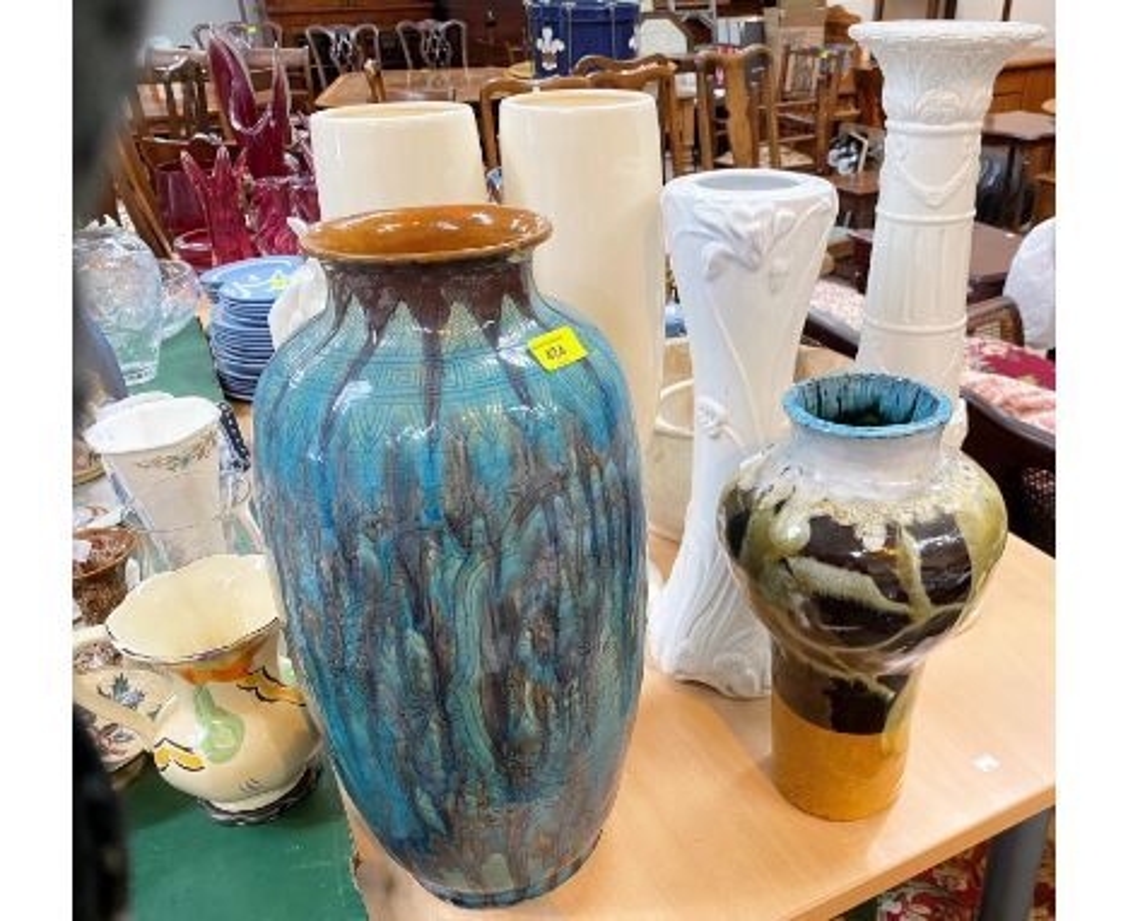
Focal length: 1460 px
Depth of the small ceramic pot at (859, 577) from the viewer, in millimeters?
1006 mm
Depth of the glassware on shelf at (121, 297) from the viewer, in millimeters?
1805 mm
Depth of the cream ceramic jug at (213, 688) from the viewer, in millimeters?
1069 mm
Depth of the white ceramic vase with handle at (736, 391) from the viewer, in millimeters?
1143 mm
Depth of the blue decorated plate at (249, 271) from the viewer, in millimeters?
1988 mm
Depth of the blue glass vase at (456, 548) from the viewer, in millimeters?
913 mm
